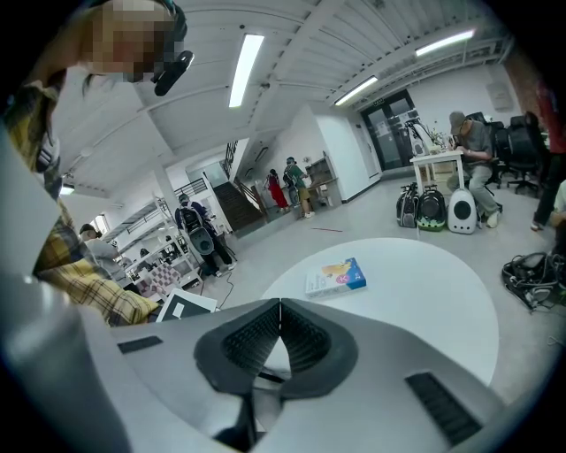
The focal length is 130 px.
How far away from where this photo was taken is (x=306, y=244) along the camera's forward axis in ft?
6.84

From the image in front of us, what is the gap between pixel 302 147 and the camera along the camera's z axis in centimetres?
329.1

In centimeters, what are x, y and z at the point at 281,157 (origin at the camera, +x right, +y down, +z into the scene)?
(-3.8, -245.4, 408.4)

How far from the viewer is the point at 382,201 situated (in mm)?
2294

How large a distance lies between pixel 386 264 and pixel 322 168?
135.28 inches

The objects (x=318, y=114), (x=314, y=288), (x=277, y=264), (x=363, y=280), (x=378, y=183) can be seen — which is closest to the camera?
(x=363, y=280)

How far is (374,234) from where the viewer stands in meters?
1.50

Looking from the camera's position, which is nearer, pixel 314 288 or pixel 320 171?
pixel 314 288

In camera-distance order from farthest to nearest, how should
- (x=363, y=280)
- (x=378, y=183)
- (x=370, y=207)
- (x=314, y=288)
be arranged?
(x=378, y=183) → (x=370, y=207) → (x=314, y=288) → (x=363, y=280)

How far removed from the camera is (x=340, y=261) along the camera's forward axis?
32.2 centimetres

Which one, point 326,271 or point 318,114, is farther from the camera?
point 318,114

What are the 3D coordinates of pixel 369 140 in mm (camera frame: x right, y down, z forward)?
(2881, -3078, 3502)

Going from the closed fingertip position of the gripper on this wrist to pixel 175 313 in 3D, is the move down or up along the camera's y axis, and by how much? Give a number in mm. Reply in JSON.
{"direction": "down", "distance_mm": 38}

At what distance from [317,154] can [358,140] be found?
163.2 centimetres

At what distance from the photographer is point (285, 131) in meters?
3.43

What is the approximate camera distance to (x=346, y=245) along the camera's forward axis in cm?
41.0

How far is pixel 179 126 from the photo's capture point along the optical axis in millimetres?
1643

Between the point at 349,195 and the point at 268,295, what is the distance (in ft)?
11.61

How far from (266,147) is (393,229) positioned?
14.812 ft

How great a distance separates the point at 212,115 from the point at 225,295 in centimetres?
307.6

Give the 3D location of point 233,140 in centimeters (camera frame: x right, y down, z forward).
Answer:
(-115.4, -217.9, 270.3)

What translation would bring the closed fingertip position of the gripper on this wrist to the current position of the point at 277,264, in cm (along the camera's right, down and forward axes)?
(-7.3, 40.0, 177.7)

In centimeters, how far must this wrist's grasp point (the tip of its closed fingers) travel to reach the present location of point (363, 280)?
21.8

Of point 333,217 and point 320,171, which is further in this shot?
point 320,171

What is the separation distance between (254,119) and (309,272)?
3.46 m

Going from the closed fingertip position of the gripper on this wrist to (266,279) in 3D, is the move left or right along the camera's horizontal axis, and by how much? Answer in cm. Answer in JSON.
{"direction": "left", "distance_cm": 19.7}

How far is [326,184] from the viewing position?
3044 millimetres
